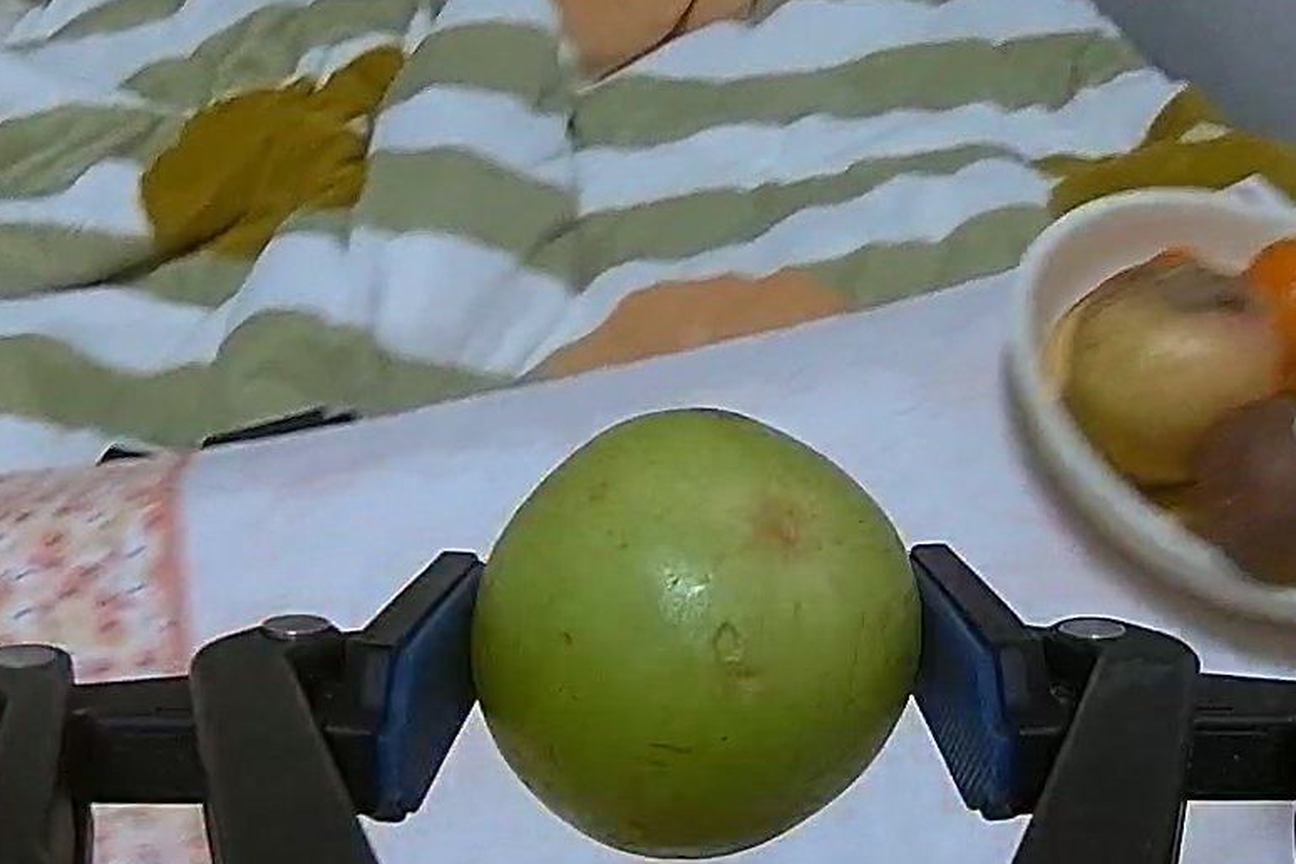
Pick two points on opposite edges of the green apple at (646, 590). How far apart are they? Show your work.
True size ≈ 4.6 cm
Edges: (539, 483), (846, 790)
Size in pixels = √((846 − 539)² + (790 − 483)²) = 434 px
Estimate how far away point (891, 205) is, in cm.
73.1
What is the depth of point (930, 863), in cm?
28.6
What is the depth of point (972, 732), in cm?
11.4
